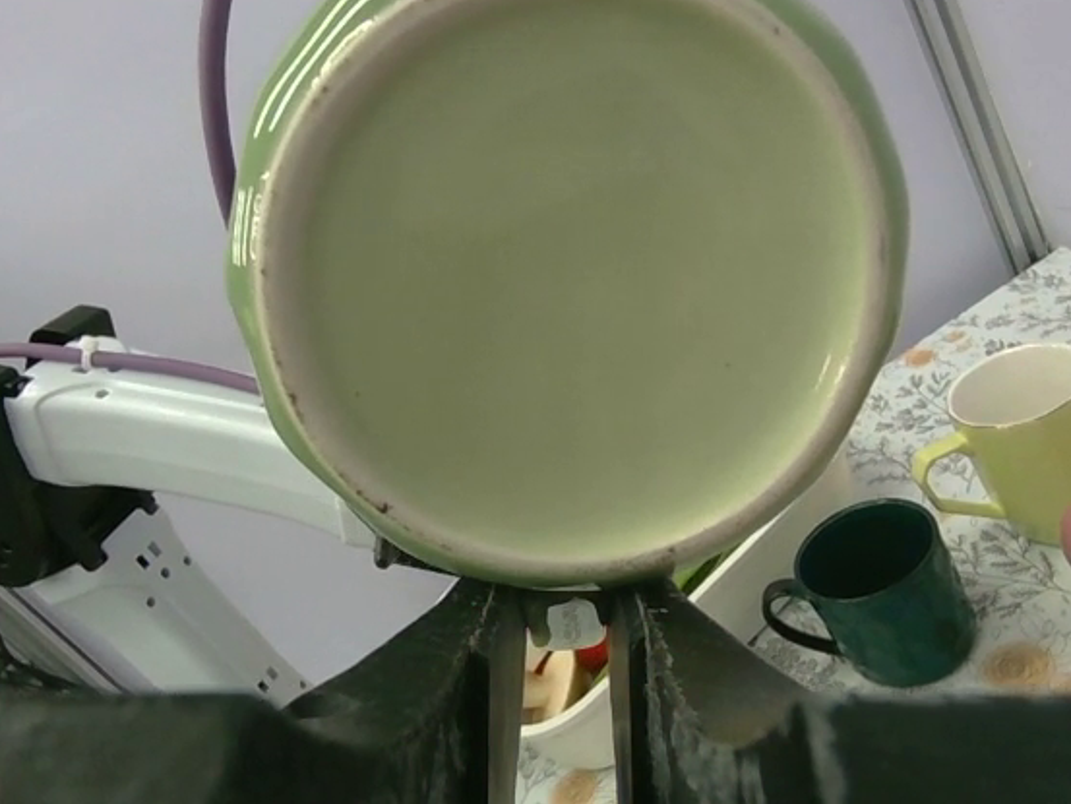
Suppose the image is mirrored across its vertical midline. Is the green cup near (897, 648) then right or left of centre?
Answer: left
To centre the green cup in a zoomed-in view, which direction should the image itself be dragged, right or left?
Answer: left
